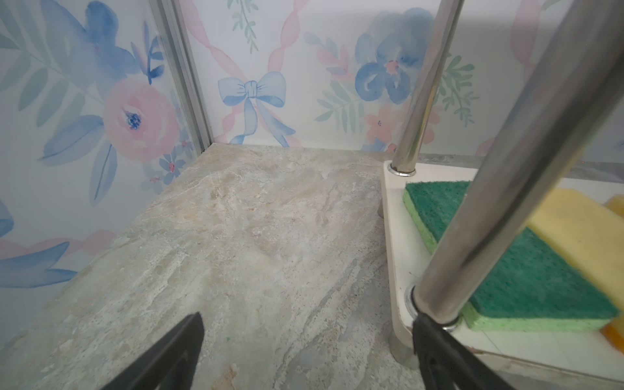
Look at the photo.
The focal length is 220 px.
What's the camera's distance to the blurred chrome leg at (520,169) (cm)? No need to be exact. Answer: Approximately 7 centimeters.
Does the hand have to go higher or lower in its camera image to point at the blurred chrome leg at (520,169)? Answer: It's up.
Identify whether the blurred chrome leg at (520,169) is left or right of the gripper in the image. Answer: From what I can see, right.
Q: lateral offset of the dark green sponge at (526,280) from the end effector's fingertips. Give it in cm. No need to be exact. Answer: 13 centimeters right or so.
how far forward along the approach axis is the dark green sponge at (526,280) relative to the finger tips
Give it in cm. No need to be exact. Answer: 3 centimeters more.
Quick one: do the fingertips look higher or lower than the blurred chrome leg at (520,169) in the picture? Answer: In the picture, the fingertips appear lower than the blurred chrome leg at (520,169).
